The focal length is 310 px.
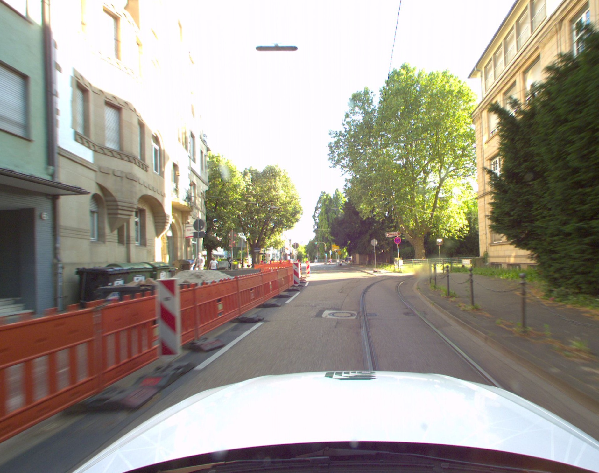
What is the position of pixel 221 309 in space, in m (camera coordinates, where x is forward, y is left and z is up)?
(6.96, 1.62, -1.58)

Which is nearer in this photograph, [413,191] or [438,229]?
[413,191]

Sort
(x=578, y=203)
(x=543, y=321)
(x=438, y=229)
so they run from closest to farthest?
1. (x=543, y=321)
2. (x=578, y=203)
3. (x=438, y=229)

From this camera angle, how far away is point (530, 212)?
797cm

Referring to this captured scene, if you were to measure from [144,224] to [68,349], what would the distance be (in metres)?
14.8

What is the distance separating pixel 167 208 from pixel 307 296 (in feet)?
34.7

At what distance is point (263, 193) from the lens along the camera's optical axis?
48.1 meters

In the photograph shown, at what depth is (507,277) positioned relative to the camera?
13.9 meters

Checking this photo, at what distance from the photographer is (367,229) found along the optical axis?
45.7 m

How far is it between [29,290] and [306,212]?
40515mm

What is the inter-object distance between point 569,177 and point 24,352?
9.02 meters

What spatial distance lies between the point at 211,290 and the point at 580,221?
862 cm

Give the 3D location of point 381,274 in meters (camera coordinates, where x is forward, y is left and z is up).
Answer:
(23.99, -6.70, -3.04)

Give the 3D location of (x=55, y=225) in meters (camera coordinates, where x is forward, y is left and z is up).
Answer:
(10.84, 7.35, 0.28)

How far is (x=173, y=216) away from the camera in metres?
21.4

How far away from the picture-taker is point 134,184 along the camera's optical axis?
1468 centimetres

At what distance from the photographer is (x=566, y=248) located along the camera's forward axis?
611 cm

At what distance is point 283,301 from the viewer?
11205 mm

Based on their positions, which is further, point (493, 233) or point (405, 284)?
point (405, 284)

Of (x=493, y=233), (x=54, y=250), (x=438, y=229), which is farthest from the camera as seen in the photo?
(x=438, y=229)

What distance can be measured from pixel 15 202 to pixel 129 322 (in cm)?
815

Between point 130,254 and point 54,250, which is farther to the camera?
point 130,254

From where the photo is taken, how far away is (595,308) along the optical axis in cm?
584
